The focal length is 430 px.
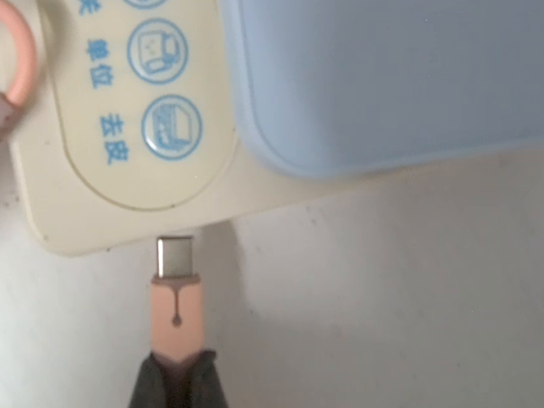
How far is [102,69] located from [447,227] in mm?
103

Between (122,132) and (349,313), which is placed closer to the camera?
(122,132)

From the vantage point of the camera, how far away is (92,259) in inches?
3.90

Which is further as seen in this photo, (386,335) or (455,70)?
(386,335)

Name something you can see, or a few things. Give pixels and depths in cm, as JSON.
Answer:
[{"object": "electronic scale", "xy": [140, 55], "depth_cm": 8.2}, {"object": "pink USB-C plug", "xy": [176, 288], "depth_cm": 8.6}]

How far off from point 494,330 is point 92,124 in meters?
0.125

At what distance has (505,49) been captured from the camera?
0.096 metres

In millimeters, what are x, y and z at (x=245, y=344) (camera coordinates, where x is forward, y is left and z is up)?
(118, 8, -33)

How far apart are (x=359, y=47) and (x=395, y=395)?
0.092 meters

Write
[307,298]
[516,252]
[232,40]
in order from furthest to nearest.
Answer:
[516,252] > [307,298] > [232,40]

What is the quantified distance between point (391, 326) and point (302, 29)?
0.272 feet

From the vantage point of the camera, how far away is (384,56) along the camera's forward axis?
0.284ft

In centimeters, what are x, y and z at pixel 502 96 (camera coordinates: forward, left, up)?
(9.7, -4.4, 2.1)

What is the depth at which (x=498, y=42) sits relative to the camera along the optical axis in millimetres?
96

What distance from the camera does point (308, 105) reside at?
0.084m

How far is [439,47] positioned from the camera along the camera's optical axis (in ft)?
0.297

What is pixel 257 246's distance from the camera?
116 mm

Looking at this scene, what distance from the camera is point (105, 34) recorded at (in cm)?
7.8
